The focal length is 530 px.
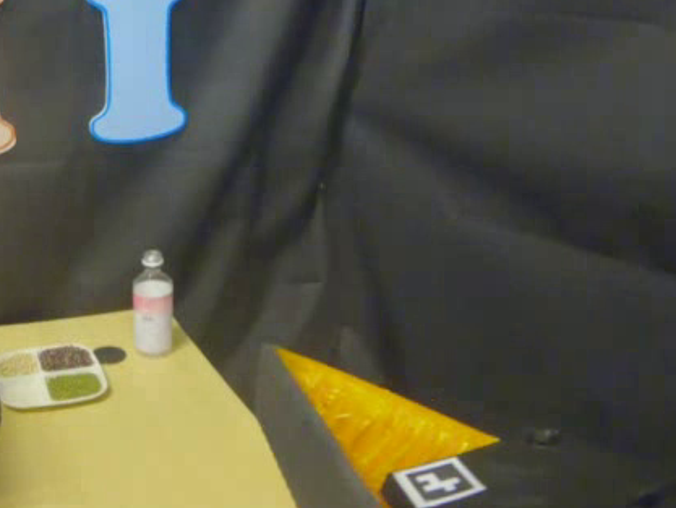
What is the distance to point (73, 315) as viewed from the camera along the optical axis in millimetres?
841

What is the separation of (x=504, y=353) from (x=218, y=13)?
2.588ft

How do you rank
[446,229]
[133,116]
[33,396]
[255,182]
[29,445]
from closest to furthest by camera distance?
[29,445] → [33,396] → [133,116] → [446,229] → [255,182]

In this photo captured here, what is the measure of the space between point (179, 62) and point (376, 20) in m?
0.380

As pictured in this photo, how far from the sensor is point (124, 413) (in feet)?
2.102

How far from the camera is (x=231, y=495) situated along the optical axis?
1.770ft

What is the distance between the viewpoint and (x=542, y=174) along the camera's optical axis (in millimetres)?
692

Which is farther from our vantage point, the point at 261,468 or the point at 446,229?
the point at 446,229

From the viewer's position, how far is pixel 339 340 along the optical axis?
44.56 inches

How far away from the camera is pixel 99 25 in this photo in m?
0.656

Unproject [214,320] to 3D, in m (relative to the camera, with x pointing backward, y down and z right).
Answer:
(-1.023, 0.154, -0.238)

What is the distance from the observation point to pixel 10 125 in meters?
0.637

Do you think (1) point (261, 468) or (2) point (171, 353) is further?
(2) point (171, 353)

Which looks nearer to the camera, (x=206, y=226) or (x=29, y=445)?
(x=29, y=445)

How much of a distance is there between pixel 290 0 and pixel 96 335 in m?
0.736

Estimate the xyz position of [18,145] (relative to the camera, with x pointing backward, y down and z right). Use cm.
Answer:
(-65.9, -17.8, -47.8)

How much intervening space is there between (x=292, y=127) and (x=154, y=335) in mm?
488

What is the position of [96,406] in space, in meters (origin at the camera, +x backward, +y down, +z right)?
(-0.641, 0.254, -0.305)

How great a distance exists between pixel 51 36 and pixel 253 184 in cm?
46.9

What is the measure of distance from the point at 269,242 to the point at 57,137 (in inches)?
18.59

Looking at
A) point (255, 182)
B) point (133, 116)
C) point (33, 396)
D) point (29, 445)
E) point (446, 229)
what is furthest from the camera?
point (255, 182)

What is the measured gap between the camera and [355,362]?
110.2cm

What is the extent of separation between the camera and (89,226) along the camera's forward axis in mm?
792
